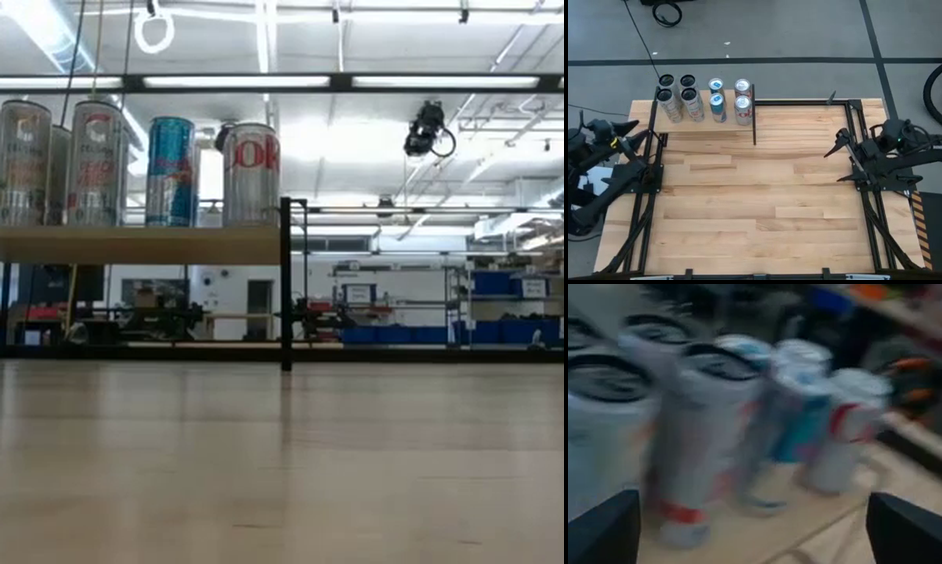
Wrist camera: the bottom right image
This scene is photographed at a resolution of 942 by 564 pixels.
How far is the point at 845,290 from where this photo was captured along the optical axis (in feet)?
10.711

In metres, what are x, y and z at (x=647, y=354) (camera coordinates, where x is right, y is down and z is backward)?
(-0.074, -0.048, -0.292)

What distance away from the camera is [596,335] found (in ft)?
0.899

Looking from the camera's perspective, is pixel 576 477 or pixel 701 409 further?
pixel 701 409

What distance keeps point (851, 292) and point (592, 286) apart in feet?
8.052

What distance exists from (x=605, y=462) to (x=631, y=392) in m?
0.040

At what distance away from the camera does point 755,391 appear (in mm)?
293

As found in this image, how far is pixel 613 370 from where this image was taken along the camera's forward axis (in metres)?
0.237

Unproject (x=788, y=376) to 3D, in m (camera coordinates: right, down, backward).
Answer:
(0.027, -0.039, -0.358)

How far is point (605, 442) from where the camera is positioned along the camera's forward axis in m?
0.216

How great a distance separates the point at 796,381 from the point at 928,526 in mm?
273

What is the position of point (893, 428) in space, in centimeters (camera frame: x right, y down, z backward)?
(32.1, 1.0, -101.6)

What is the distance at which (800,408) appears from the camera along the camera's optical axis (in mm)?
345

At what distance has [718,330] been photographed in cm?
390.8

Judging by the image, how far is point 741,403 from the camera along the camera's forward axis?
0.924 feet

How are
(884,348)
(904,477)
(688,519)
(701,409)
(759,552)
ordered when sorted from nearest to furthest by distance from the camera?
(701,409) < (688,519) < (759,552) < (904,477) < (884,348)

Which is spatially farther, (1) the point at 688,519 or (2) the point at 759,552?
(2) the point at 759,552

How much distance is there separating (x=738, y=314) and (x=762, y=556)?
4.177 metres

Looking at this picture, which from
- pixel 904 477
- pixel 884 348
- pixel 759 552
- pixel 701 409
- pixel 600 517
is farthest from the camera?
pixel 884 348

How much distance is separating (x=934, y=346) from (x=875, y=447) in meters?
3.233

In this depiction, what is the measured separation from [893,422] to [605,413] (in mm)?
929

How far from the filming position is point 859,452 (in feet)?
1.444
